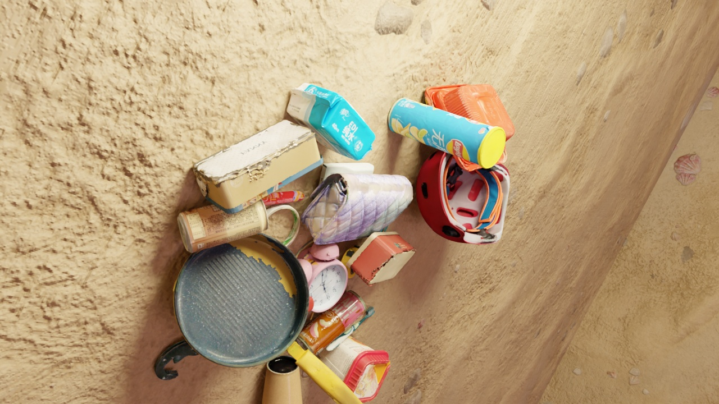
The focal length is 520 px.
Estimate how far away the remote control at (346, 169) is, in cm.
92.1
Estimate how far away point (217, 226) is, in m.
0.702
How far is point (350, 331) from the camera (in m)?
1.075
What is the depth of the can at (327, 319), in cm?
102.6
